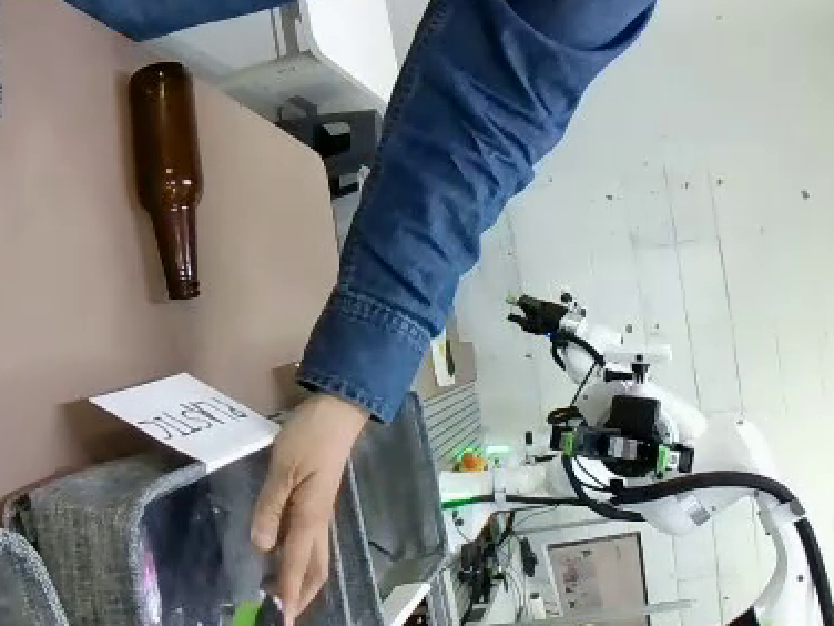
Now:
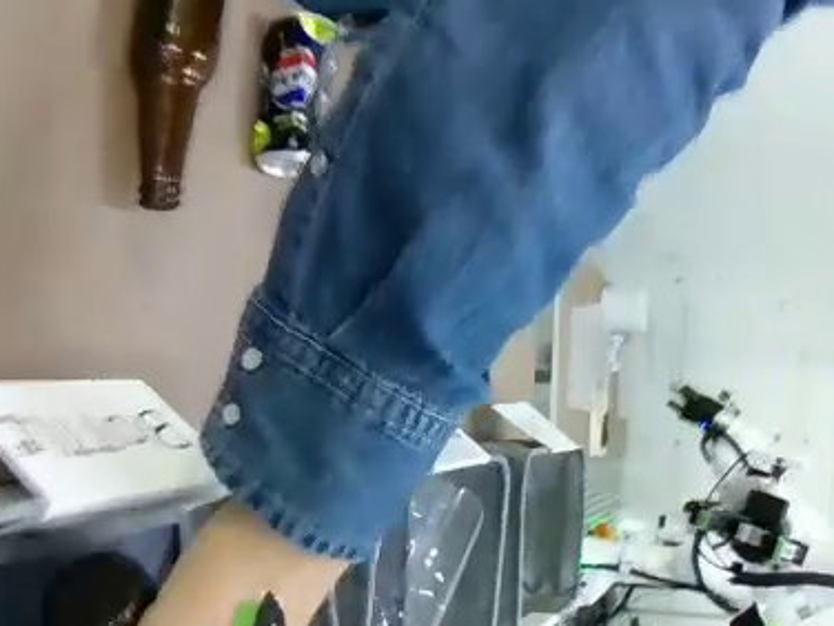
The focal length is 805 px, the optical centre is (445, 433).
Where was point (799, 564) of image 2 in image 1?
[686, 471]
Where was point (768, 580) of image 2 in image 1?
[654, 492]
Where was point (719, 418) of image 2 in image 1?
[565, 322]
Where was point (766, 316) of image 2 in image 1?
[594, 210]
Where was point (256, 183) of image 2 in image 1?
out of view
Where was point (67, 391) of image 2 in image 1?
out of view
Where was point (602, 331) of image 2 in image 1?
hidden
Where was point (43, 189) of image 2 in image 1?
out of view
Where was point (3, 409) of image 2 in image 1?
out of view
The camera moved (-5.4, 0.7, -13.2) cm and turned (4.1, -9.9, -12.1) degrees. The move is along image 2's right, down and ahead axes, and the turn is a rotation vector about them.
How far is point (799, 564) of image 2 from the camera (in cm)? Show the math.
In image 1: (686, 471)
Lens distortion: too large to triangulate
Depth: about 100.6 cm
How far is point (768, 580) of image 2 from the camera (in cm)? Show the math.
In image 1: (654, 492)
Lens distortion: too large to triangulate
Depth: about 101.6 cm
